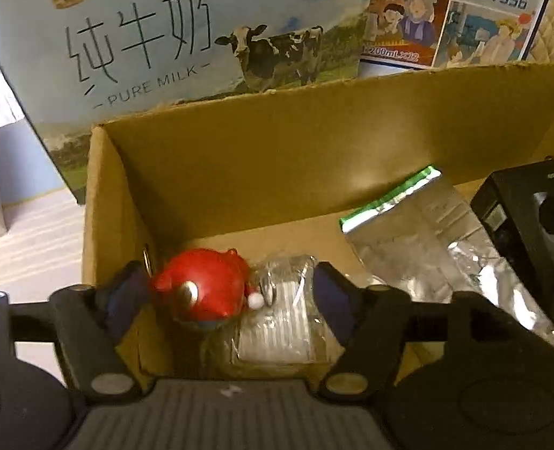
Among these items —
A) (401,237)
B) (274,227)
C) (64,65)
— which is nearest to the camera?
(64,65)

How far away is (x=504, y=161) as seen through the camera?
297mm

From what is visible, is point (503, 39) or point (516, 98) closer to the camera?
point (516, 98)

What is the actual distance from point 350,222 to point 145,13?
0.194m

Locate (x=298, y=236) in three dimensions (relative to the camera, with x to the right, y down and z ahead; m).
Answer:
(0.016, 0.008, 0.287)

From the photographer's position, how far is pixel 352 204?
0.958 ft

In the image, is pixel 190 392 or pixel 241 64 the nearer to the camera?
pixel 190 392

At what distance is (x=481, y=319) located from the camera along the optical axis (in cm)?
8.6

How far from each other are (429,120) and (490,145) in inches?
3.20

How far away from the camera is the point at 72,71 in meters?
0.198

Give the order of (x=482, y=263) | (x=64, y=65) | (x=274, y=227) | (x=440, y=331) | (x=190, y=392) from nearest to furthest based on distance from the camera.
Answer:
(x=190, y=392) < (x=440, y=331) < (x=64, y=65) < (x=482, y=263) < (x=274, y=227)

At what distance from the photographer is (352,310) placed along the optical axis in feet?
0.340

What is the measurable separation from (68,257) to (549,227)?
356 millimetres

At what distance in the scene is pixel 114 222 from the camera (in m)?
0.163

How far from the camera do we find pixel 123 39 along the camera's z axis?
7.90 inches

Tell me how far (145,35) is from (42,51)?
63 mm

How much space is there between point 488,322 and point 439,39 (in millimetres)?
352

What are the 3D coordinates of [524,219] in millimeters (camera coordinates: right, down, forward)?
(177, 2, 246)

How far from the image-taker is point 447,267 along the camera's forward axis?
23.3 cm

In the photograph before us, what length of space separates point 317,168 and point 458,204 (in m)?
0.100

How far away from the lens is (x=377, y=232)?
0.891 ft

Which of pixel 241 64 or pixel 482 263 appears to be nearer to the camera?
pixel 482 263

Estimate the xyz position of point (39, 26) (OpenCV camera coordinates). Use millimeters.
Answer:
(-125, -103, 165)
